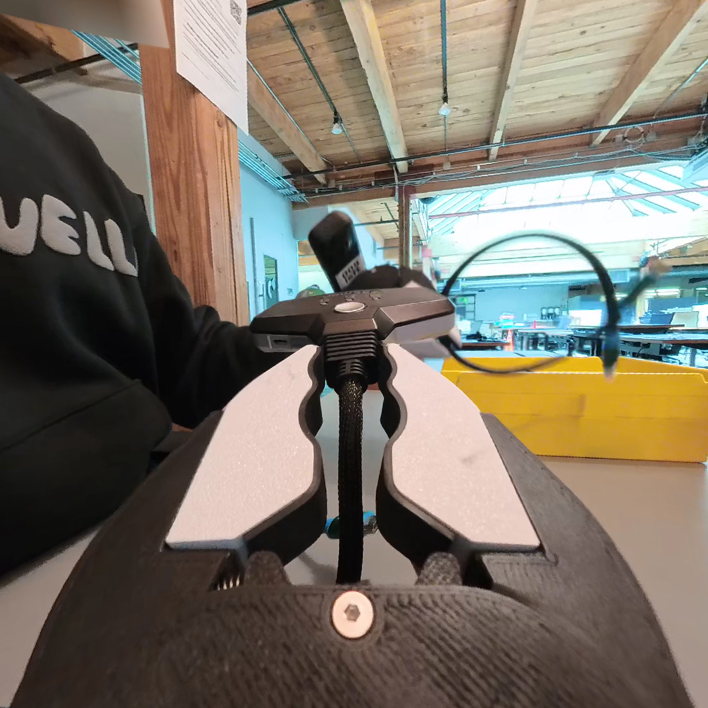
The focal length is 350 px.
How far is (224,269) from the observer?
0.980 metres

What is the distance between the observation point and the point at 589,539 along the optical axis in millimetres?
62

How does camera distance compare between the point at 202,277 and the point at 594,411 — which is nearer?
the point at 594,411

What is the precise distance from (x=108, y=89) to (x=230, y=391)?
13.585 ft

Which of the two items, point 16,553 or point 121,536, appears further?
point 16,553

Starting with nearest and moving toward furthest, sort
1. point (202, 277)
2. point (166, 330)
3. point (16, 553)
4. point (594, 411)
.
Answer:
point (16, 553) < point (594, 411) < point (166, 330) < point (202, 277)

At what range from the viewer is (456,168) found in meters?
5.098

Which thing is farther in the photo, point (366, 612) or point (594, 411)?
point (594, 411)

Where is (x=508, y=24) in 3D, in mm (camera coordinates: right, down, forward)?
(1334, -2819, 3167)

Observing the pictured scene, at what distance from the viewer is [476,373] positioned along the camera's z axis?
403 millimetres

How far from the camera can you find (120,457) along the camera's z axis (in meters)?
0.295

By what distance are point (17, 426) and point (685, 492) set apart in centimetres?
54.1

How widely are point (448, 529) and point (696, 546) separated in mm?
302

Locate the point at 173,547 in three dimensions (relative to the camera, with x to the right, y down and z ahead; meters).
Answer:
(-0.032, 0.035, 0.060)

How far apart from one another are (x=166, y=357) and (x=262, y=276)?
4.795 metres

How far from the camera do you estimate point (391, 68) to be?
365.7 cm

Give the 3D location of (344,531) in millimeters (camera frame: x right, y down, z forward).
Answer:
(-3, 55, 103)

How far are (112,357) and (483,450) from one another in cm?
37.1

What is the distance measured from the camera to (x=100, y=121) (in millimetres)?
3204

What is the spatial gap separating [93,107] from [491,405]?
4.325 m

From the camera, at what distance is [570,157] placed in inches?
183.91

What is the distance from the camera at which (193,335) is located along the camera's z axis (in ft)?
1.562

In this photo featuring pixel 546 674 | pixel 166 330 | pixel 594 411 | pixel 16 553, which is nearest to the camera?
pixel 546 674
